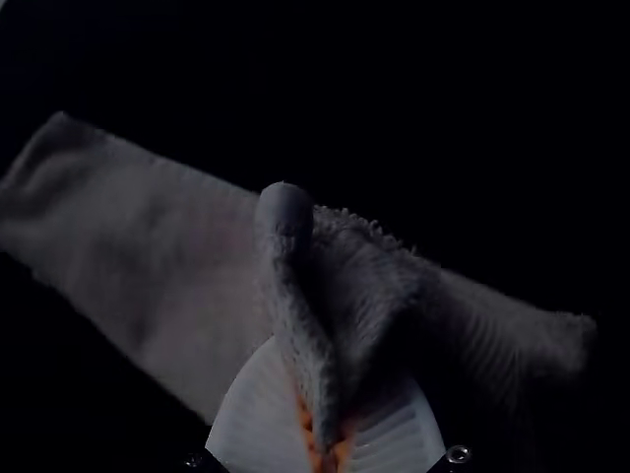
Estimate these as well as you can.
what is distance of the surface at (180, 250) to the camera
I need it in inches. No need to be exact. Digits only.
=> 10
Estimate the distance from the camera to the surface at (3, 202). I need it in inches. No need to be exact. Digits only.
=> 11
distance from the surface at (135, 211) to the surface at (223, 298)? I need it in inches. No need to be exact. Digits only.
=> 3
